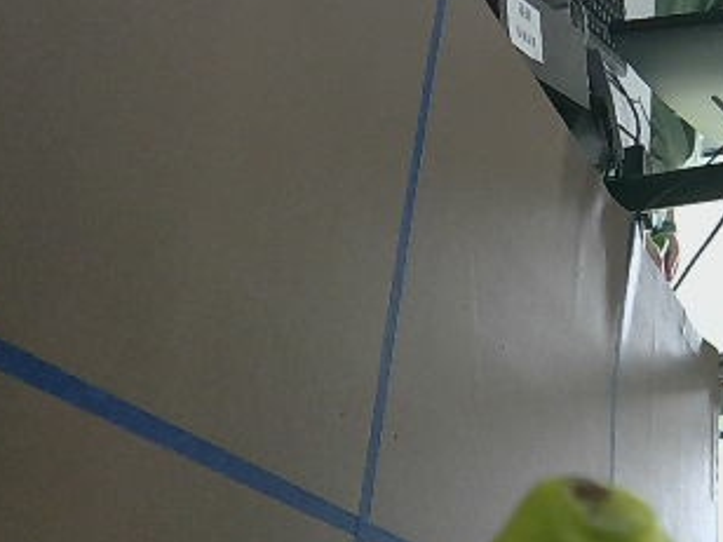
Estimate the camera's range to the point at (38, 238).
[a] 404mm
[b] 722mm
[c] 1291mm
[a]
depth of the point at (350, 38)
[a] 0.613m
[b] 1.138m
[a]
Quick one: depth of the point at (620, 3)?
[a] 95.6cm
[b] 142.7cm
[b]
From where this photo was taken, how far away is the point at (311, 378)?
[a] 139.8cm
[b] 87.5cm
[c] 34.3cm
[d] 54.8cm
[d]
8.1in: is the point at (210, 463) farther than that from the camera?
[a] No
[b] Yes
[b]
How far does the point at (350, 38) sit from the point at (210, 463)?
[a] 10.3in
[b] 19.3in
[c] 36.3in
[a]
